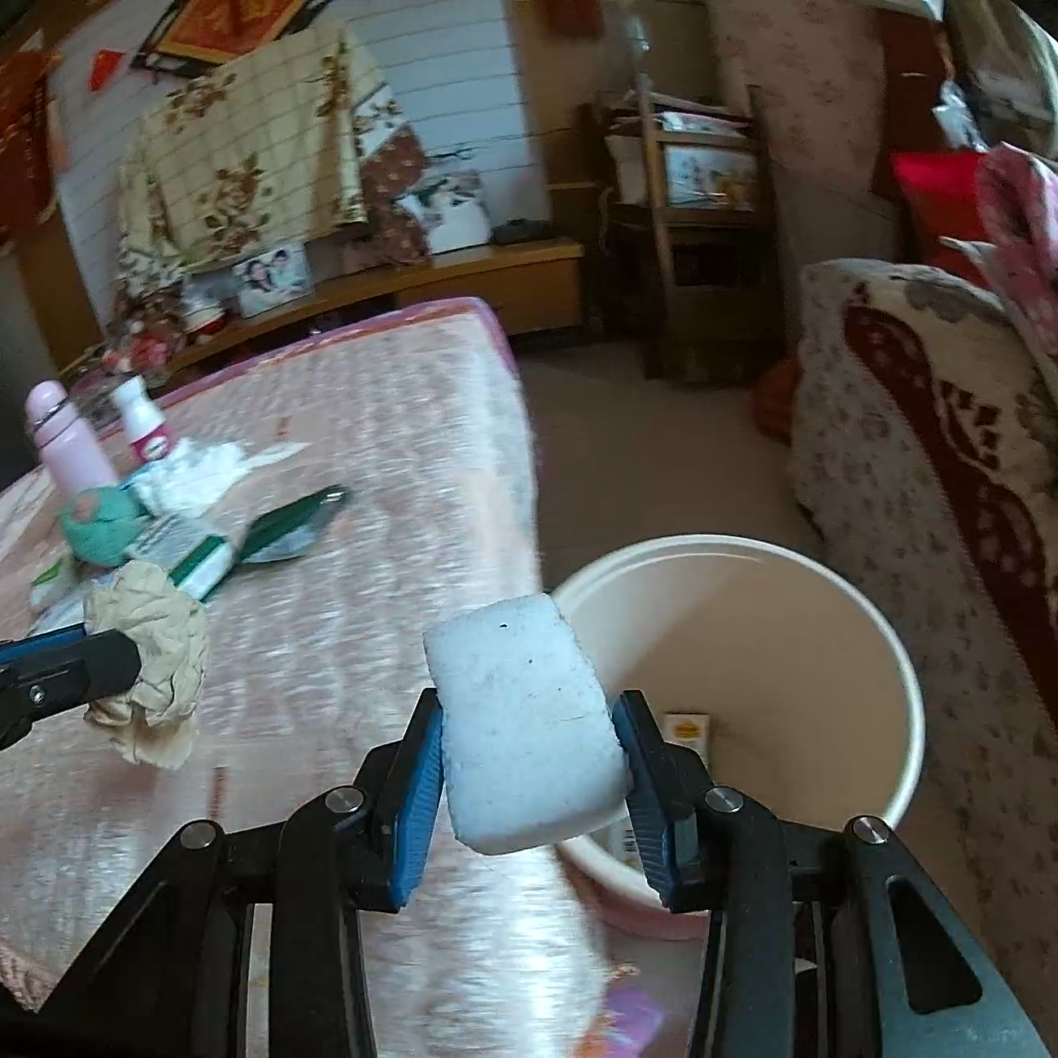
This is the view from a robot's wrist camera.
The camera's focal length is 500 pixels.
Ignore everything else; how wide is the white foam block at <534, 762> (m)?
0.035

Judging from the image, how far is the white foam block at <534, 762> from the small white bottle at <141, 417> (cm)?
55.3

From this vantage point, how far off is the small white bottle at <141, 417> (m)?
0.402

